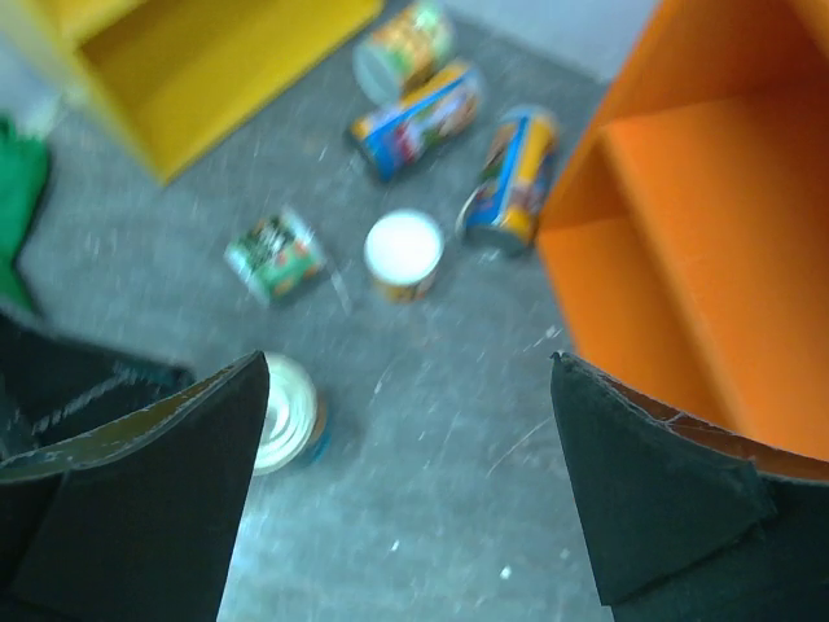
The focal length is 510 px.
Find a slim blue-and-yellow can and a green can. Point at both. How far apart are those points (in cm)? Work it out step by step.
Slim blue-and-yellow can: pixel (499, 217), depth ≈ 47.1 cm
Green can: pixel (277, 253), depth ≈ 45.2 cm
Difference in the image plane ≈ 20.4 cm
Depth difference = 47.1 - 45.2 = 1.9 cm
Straight-line distance = √(difference in the image plane² + depth difference²) = √(20.4² + 1.9²) = 20.5 cm
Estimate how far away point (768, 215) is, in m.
0.34
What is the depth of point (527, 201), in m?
0.48
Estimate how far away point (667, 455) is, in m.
0.08
